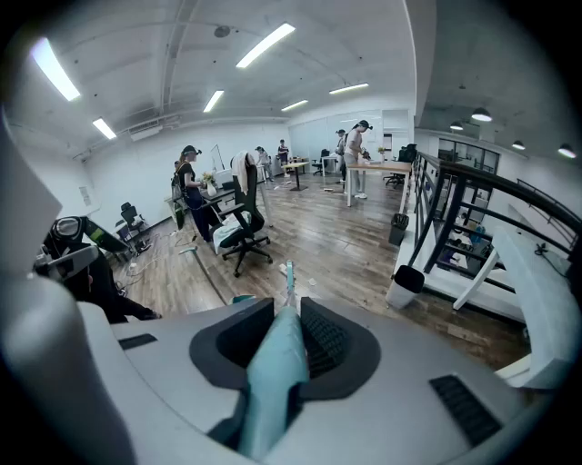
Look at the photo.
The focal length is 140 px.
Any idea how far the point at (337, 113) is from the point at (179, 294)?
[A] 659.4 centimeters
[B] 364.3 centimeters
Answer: [A] 659.4 centimeters
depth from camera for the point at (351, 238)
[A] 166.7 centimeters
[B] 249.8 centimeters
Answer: [A] 166.7 centimeters
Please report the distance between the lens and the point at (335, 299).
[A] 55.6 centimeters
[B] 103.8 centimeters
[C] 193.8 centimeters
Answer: [B] 103.8 centimeters
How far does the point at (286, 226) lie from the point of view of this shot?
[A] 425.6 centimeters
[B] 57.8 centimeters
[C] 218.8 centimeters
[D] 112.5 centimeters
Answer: [C] 218.8 centimeters
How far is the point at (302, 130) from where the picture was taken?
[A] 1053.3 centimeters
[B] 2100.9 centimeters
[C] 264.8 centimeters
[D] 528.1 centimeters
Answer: [D] 528.1 centimeters
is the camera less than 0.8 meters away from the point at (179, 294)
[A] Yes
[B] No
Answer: [B] No
